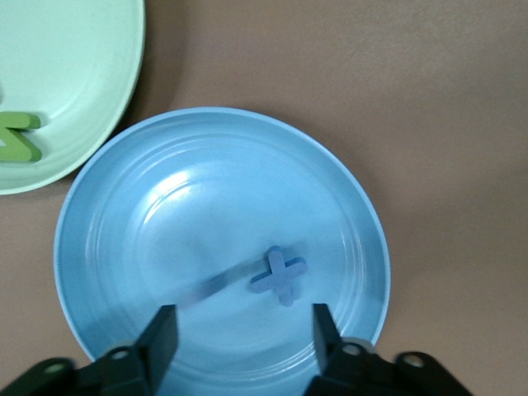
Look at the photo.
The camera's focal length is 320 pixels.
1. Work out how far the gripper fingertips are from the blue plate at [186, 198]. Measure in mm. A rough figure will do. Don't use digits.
seventy-nine millimetres
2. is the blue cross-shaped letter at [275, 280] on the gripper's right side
yes
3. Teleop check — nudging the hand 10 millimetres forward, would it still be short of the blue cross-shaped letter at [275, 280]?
yes
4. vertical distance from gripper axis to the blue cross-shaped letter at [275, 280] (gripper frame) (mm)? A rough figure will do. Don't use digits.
eight millimetres up
